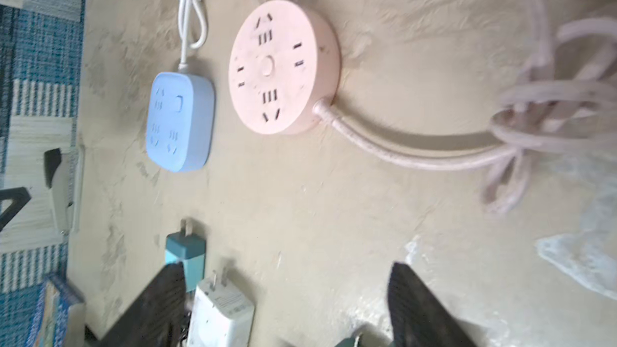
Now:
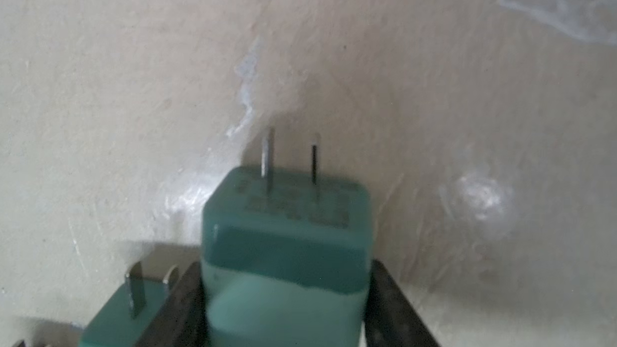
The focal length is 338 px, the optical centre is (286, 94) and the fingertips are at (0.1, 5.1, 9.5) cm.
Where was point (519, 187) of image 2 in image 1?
out of view
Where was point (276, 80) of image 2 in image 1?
[424, 257]
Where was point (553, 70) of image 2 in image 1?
[575, 300]
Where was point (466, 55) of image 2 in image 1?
[523, 276]
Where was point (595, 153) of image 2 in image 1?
out of view
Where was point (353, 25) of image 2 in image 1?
[463, 243]
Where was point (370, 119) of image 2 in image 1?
[472, 294]
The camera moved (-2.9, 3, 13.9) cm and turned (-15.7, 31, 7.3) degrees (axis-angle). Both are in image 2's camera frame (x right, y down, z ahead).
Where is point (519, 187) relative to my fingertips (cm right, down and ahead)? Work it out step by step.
Same point in image 1: out of view, so can't triangulate
Depth by eye ~ 9.0 cm
Right of the camera ~ 6.2 cm
Down from the camera ~ 2.3 cm
From the fingertips = (right, down, depth) - fingertips = (6.2, 2.3, 9.0) - (0.1, 5.1, 9.5) = (6.1, -2.8, -0.5) cm
Between the fingers? no
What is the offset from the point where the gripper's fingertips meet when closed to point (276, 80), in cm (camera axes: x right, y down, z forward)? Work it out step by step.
Same point in image 1: (424, 257)
Lens distortion: small, but non-square pixels can throw off triangulation
Depth by eye ~ 9.7 cm
Right of the camera = (x - centre x) * depth / focal length = (276 - 286) * 9.7 / 338 = -0.3 cm
Down from the camera = (y - centre y) * depth / focal length = (80 - 94) * 9.7 / 338 = -0.4 cm
From the fingertips = (right, down, depth) - fingertips = (-0.3, -0.4, 9.7) - (0.1, 5.1, 9.5) = (-0.4, -5.5, 0.2) cm
Between the fingers? no
